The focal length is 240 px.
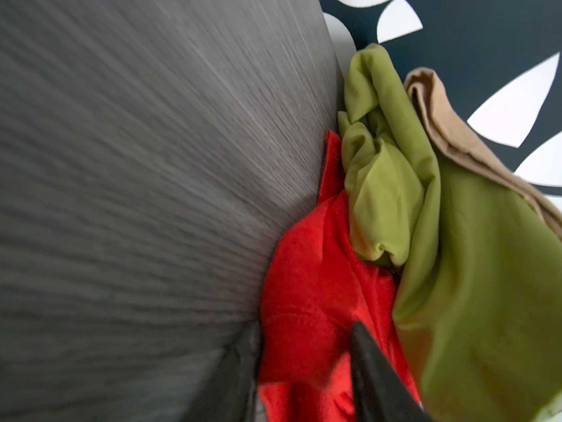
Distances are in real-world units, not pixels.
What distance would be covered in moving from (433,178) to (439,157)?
0.022 meters

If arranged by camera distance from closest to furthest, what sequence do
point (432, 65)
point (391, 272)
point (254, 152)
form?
point (254, 152), point (391, 272), point (432, 65)

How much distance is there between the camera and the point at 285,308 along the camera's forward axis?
0.293 ft

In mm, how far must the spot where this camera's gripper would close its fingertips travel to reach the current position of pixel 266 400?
27

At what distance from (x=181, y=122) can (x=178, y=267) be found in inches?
1.57

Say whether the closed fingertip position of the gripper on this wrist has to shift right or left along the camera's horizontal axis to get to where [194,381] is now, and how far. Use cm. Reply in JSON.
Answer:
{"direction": "left", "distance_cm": 3.5}

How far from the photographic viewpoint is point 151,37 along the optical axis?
0.065 metres

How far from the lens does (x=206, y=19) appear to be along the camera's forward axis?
0.079 meters

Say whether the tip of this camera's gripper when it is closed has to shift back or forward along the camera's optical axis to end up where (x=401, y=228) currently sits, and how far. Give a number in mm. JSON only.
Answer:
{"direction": "forward", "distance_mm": 24}

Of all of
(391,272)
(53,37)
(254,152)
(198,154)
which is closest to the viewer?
(53,37)

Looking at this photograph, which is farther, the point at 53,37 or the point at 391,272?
the point at 391,272

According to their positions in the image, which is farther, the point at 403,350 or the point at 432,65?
the point at 432,65

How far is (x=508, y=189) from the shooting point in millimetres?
114

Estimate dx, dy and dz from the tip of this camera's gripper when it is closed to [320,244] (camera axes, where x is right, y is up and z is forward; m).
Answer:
(0.011, 0.032, 0.018)

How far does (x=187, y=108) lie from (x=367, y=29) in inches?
7.86

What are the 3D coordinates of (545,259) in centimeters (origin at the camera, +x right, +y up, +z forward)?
(11.5, -2.0, 9.2)

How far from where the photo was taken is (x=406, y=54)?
0.672ft

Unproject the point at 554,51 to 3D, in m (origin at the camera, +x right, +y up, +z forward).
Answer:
(0.232, 0.127, 0.173)

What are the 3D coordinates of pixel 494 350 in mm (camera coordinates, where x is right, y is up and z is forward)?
(89, -54, 92)

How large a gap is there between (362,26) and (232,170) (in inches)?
7.60

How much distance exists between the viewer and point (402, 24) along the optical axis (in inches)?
7.32

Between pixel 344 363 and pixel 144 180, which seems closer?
pixel 144 180

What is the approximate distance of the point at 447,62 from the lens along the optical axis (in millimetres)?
202

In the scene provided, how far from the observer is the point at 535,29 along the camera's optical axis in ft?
0.542

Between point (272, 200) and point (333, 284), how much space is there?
45 mm

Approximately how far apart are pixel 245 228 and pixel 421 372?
105 mm

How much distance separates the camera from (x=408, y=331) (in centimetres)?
11.6
